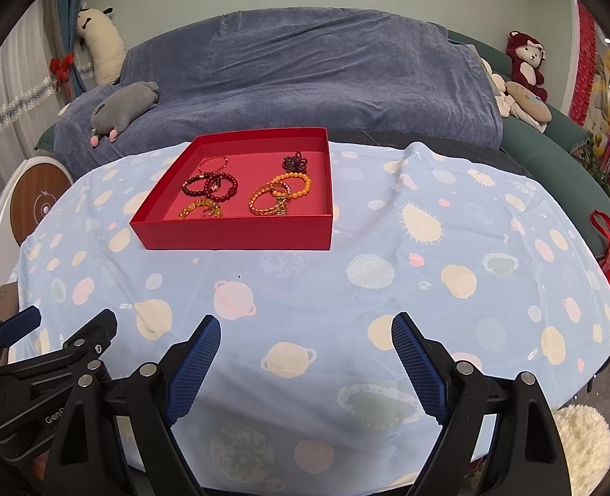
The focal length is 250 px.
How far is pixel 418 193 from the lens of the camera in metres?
0.33

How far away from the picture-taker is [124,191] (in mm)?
389

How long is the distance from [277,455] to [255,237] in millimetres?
205

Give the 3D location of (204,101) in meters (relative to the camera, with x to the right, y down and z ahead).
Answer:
(-0.473, -0.694, 0.958)

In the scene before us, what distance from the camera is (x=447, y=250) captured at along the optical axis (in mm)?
262

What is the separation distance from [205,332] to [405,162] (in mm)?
386

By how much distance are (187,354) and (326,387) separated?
13.3 cm

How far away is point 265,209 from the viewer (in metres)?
0.32

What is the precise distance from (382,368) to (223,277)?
17.6 centimetres

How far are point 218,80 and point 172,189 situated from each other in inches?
42.04

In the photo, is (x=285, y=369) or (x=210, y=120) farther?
(x=210, y=120)

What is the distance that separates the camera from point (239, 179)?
0.37 meters

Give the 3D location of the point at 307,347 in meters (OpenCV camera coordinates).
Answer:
(0.002, 0.083, 0.197)

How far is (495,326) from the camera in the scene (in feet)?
0.63

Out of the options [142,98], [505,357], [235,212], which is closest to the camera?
[505,357]

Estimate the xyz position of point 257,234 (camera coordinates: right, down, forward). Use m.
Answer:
(-0.049, -0.014, 0.252)

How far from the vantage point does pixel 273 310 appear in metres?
0.22

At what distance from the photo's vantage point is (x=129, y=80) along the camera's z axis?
1.01 metres

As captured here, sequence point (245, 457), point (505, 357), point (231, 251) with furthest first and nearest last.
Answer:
point (231, 251) > point (505, 357) > point (245, 457)

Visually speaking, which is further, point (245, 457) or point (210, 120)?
point (210, 120)

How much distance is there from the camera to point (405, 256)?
0.26 m

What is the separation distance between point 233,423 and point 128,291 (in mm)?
193

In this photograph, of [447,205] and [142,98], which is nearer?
[447,205]
